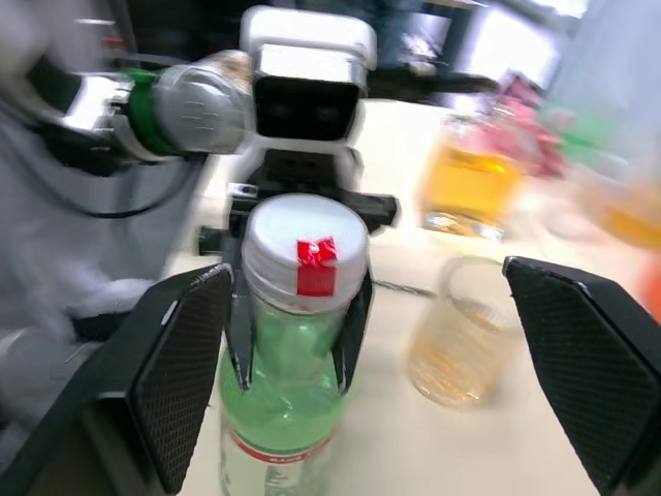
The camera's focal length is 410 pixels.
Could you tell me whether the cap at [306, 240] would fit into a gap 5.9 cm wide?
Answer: Yes.
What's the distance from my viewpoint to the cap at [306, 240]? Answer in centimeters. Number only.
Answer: 11.2
